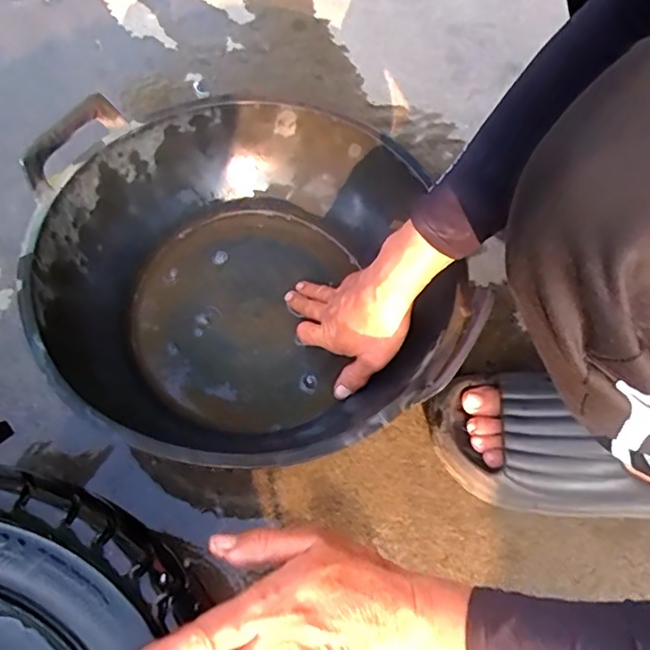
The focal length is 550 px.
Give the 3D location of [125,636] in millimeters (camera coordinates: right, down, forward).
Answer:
(-110, 172, 299)

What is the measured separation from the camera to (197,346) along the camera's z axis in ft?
1.847

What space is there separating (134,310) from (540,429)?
0.409 meters

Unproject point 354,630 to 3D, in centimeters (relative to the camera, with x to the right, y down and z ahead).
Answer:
(1.6, 17.2, 30.6)

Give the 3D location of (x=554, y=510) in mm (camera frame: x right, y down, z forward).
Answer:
(213, 172, 508)

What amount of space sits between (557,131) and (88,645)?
347mm

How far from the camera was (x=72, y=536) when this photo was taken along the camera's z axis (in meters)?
0.314

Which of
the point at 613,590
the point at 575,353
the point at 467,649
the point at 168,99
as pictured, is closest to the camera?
the point at 575,353

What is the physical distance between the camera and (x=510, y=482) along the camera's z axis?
0.502 meters

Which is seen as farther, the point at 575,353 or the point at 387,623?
the point at 387,623

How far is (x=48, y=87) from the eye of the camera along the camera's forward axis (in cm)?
73.6

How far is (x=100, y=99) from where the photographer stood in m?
0.504

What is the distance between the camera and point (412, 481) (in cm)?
52.9

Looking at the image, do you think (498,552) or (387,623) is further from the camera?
(498,552)

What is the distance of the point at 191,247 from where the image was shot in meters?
0.612

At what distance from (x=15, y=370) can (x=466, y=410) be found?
0.460m

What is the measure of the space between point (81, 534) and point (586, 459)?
16.22 inches

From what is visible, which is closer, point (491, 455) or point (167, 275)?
point (491, 455)

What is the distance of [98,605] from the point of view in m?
0.302

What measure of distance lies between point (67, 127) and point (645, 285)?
47.3 cm

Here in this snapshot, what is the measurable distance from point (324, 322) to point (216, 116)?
0.805ft

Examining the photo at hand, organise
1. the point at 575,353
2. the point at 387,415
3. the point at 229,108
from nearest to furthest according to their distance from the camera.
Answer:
1. the point at 575,353
2. the point at 387,415
3. the point at 229,108

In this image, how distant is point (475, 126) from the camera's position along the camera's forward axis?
0.782 metres
